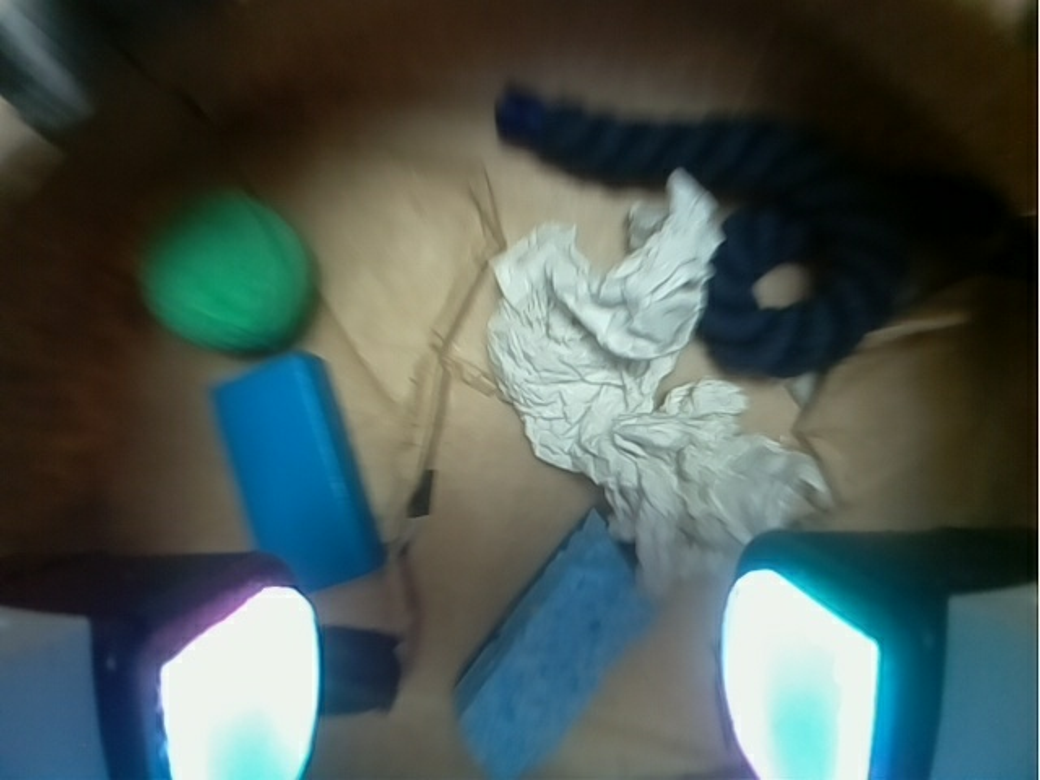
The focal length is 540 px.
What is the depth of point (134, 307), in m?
0.155
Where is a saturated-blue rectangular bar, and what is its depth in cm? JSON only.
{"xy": [294, 465], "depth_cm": 14.0}
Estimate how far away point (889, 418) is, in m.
0.145
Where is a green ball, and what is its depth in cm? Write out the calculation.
Pixel: (226, 272)
Endpoints: (174, 223), (291, 340)
Size in the image = sqrt((291 - 174)**2 + (340 - 223)**2) = 165 px
Real size ~ 4.0 cm
Depth = focal length * real size / size in the image = 540 * 4.0 / 165 = 13.1 cm
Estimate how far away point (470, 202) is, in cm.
15.5
